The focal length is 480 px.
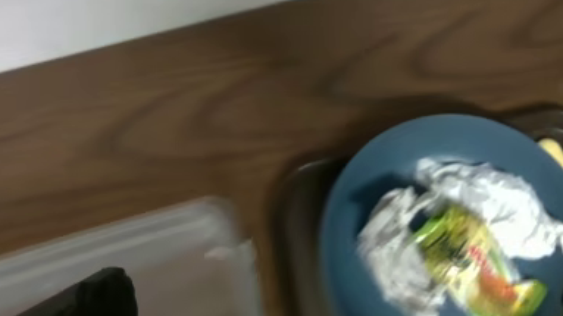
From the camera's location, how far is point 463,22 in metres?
0.44

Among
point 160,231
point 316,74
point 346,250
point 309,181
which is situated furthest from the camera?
point 316,74

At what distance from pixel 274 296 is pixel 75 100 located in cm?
25.9

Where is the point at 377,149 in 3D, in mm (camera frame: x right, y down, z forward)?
(76, -7, 374)

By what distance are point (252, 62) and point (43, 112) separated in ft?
0.65

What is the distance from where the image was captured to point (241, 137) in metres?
0.44

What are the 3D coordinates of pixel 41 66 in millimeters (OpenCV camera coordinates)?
(-226, -88, 486)

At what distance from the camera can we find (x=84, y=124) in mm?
463

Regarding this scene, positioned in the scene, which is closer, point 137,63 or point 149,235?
point 149,235

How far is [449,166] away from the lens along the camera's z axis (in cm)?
38.4

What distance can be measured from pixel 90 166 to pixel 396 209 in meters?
0.27

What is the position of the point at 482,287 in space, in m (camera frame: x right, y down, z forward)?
(0.147, 0.095, 0.337)

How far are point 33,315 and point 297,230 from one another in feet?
1.08

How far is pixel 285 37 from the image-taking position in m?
0.46

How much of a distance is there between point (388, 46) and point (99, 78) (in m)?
0.28

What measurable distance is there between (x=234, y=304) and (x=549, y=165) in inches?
10.56

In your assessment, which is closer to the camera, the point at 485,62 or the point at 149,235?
the point at 149,235

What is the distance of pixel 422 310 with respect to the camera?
1.140 feet

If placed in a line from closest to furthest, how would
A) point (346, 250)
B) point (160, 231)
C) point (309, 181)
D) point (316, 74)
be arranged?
point (160, 231) → point (346, 250) → point (309, 181) → point (316, 74)

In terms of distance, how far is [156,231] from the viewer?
0.34 meters

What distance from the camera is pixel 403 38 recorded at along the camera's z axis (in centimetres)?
44.5

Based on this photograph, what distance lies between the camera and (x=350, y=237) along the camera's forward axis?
1.238ft

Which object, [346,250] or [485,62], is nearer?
[346,250]
